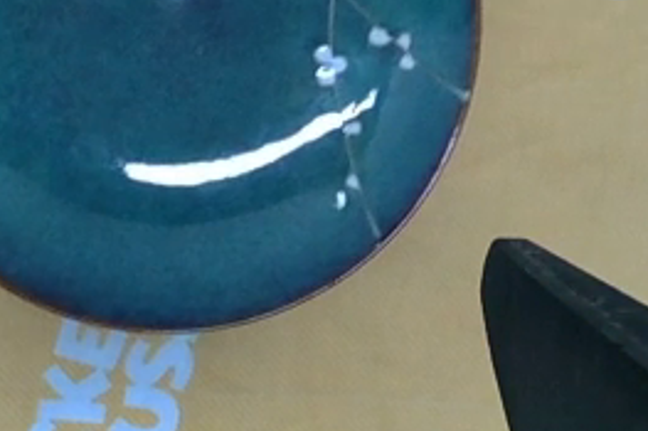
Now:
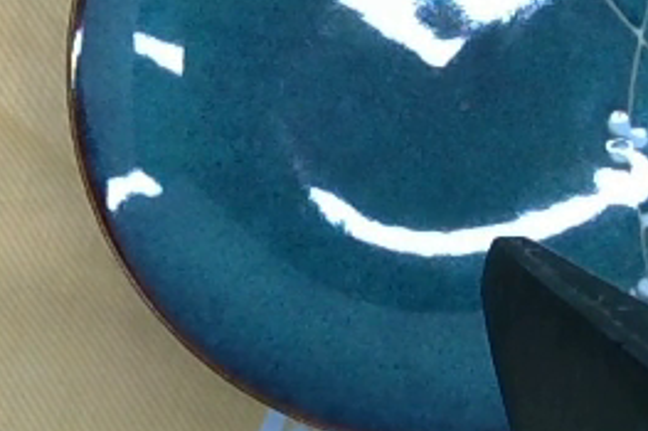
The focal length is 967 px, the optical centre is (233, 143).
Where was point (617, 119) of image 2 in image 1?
[321, 51]
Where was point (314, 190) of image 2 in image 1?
[82, 133]
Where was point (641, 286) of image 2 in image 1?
[349, 182]
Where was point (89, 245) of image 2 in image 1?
out of view
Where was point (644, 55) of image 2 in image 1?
out of view
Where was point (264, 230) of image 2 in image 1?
[44, 171]
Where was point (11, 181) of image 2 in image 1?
out of view
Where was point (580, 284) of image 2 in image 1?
on the gripper
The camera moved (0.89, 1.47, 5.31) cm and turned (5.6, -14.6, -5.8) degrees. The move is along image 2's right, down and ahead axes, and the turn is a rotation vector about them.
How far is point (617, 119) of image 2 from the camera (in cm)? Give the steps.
Match in image 1: (321, 51)
Lens distortion: small
Without the rotation = (321, 51) rotated by (-5.6, 14.6, 5.8) degrees = (585, 166)
Disparity in y = 166 - 119 = 47 px
Pixels from centre = 166 - 143 = 23 px
Depth = (focal length * move down - pixels from centre * move ahead) / disparity = (967 * 1.47 - 23 * 5.31) / 47 = (1421.49 - 122.13) / 47 = 1299.36 / 47 = 27.6 cm
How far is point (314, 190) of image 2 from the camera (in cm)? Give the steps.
Match in image 1: (82, 133)
Lens distortion: small
Without the rotation = (82, 133) rotated by (-5.6, 14.6, 5.8) degrees = (327, 225)
Disparity in y = 225 - 190 = 35 px
Pixels from centre = 225 - 143 = 82 px
Depth = (focal length * move down - pixels from centre * move ahead) / disparity = (967 * 1.47 - 82 * 5.31) / 35 = (1421.49 - 435.42) / 35 = 986.07 / 35 = 28.2 cm
